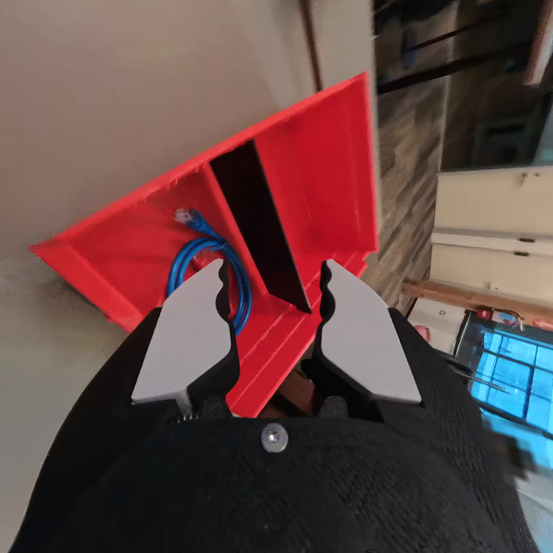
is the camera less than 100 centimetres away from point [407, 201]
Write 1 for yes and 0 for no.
0
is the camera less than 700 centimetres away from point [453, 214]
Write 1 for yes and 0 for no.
1
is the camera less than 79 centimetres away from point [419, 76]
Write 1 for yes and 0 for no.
0
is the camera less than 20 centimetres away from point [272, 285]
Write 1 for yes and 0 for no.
0
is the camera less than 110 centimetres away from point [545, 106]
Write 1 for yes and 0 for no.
0
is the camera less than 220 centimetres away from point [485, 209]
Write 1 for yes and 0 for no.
0
